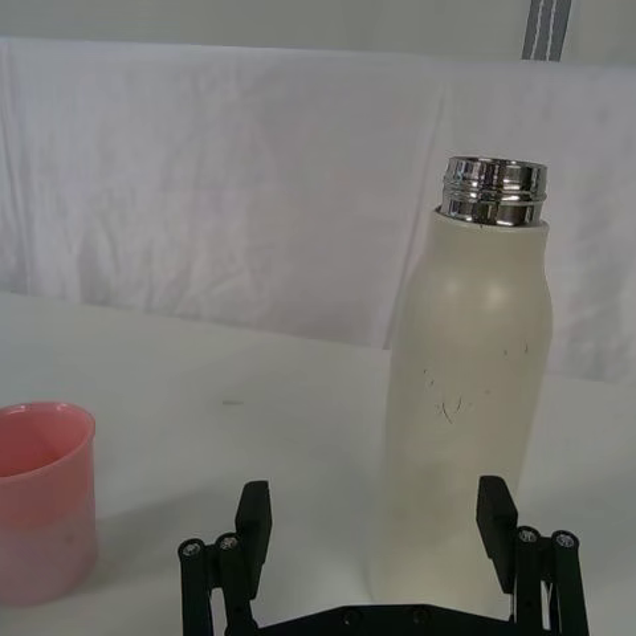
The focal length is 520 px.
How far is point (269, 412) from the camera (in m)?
0.448
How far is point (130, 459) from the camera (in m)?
0.376
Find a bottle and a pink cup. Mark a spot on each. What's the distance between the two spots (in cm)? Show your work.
Bottle: pixel (463, 412), depth ≈ 21.1 cm
Pink cup: pixel (23, 497), depth ≈ 23.1 cm
Difference across the image ≈ 19.7 cm
Depth difference = 23.1 - 21.1 = 2.0 cm
Straight-line distance = √(difference across the image² + depth difference²) = √(19.7² + 2.0²) = 19.8 cm
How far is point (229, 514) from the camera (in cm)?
33.1
